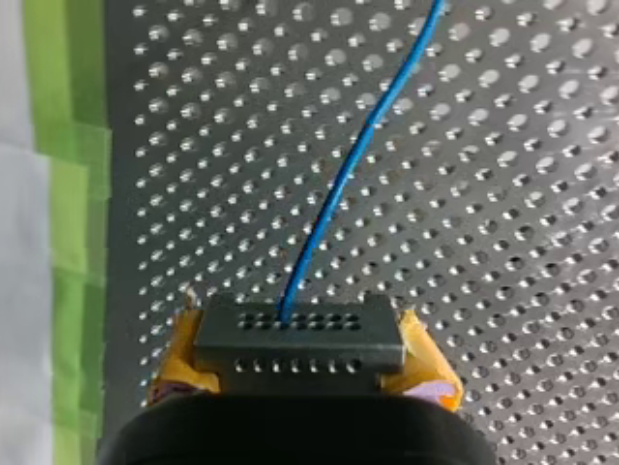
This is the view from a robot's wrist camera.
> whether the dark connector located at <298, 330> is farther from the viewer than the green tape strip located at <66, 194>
no
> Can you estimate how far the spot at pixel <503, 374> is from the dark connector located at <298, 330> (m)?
0.297 meters
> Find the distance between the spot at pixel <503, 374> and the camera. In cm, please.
37.6 centimeters
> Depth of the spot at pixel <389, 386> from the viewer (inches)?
4.5 inches
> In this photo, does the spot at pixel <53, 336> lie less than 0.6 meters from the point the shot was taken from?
yes
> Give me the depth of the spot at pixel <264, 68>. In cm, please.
32.2 centimeters
